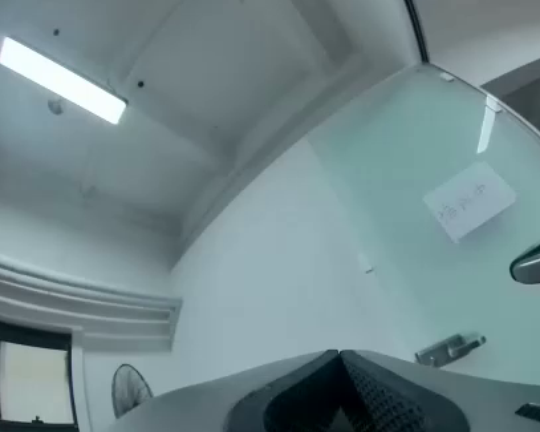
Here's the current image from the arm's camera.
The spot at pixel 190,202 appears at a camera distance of 2.81 metres.
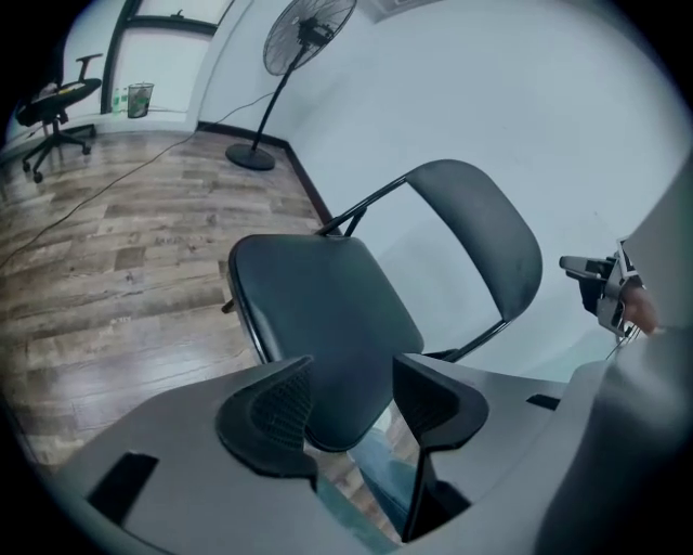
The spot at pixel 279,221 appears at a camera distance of 0.89 metres.
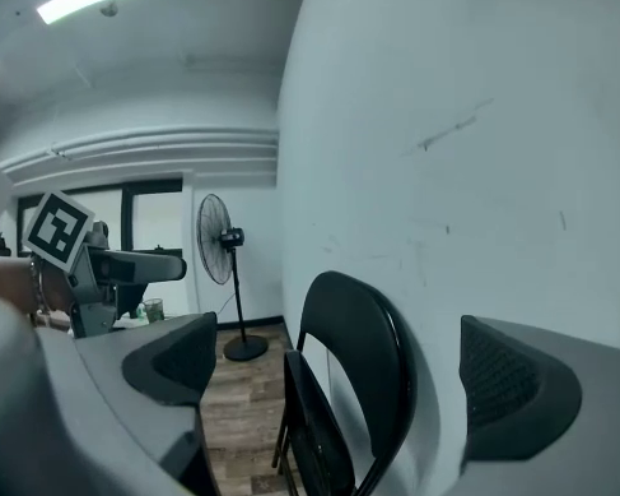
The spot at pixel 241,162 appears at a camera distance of 2.01 metres.
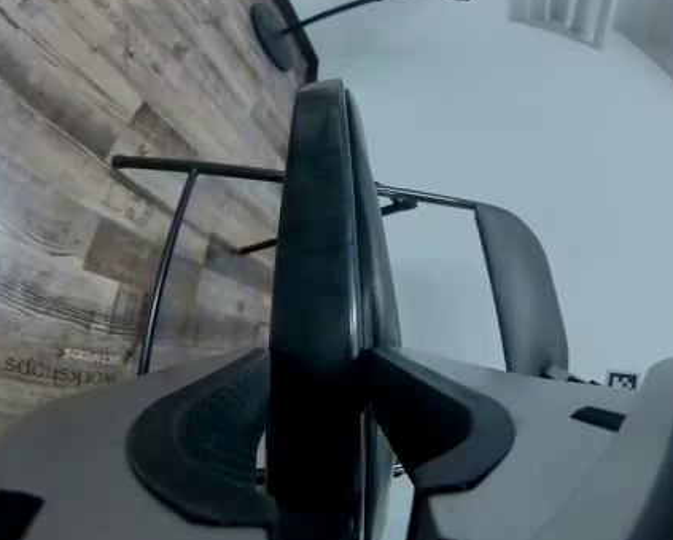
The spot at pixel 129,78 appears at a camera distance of 0.31 metres.
